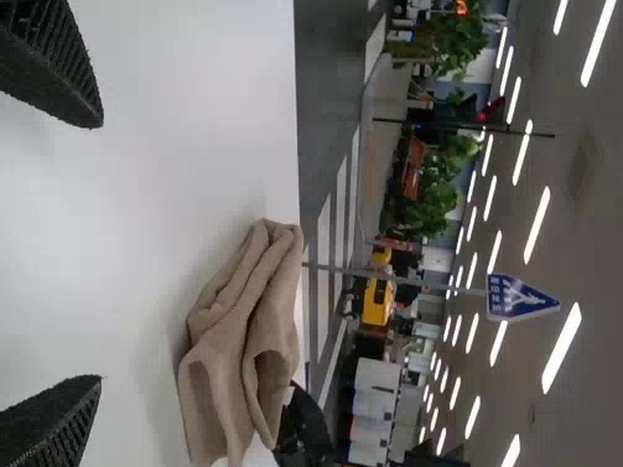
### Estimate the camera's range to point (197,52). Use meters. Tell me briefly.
About 0.36 m from the camera.

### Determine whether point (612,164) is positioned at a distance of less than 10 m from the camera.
Yes.

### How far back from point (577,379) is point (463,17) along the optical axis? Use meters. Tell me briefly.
Something like 4.09 m.

